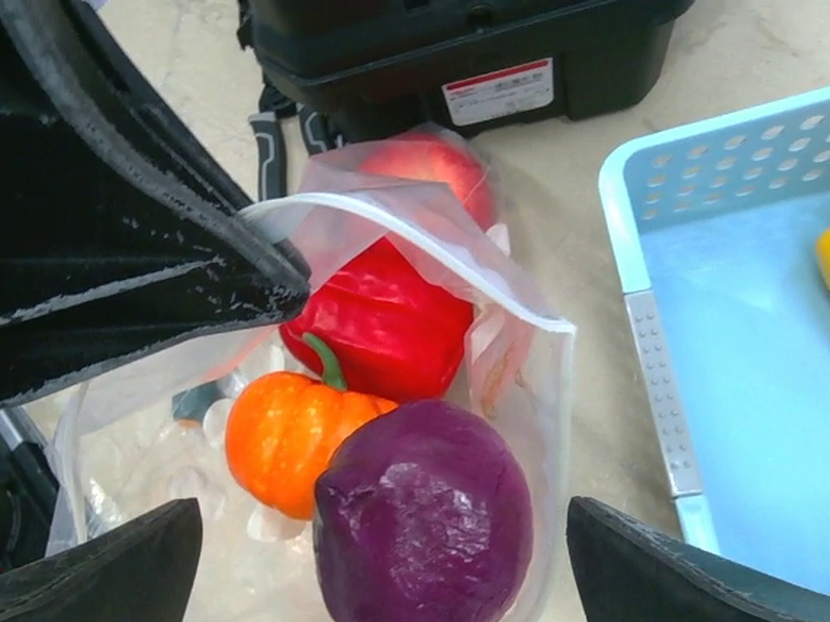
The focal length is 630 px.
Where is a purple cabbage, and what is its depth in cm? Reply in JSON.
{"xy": [421, 529], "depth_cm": 16.4}
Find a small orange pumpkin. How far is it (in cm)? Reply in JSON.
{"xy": [292, 437], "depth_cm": 23.8}
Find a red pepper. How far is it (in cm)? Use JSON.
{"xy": [386, 326], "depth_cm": 27.2}
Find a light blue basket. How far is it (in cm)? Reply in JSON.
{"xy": [662, 393], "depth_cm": 23.5}
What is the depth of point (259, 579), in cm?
33.7
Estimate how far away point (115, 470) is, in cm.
39.3
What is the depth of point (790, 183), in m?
0.298
